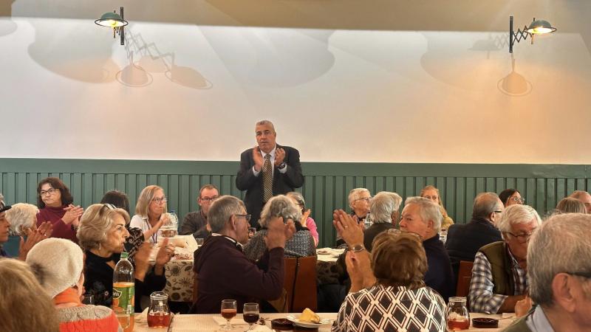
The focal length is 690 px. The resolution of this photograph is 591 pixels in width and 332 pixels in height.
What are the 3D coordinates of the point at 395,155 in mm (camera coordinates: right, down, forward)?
(1282, -137, 8898)

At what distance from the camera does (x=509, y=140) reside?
8.97m

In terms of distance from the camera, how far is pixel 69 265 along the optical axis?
243 centimetres

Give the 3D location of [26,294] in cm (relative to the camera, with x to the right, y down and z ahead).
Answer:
(-61, 29, 156)

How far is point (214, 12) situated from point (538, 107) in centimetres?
430

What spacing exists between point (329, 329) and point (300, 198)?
3.79m

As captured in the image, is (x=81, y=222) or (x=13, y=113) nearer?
(x=81, y=222)

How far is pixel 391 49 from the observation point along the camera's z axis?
8.88m

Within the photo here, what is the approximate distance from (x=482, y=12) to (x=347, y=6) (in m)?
1.77

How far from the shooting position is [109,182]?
8570 mm

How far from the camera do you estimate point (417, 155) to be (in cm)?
892

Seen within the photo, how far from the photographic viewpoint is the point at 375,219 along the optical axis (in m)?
5.29

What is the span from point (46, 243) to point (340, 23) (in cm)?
689

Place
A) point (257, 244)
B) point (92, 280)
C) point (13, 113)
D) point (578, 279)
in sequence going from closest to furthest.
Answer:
point (578, 279)
point (92, 280)
point (257, 244)
point (13, 113)

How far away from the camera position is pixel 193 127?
8.68 m

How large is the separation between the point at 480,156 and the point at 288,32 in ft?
9.63

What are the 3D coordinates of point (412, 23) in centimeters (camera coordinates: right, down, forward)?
(150, -184, 893)

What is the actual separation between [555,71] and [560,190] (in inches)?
60.4

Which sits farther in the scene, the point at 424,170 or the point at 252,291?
the point at 424,170

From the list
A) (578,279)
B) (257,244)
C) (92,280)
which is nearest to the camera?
(578,279)

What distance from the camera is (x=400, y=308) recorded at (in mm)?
2715

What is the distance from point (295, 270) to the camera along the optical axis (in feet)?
15.2

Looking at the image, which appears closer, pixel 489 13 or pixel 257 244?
pixel 257 244
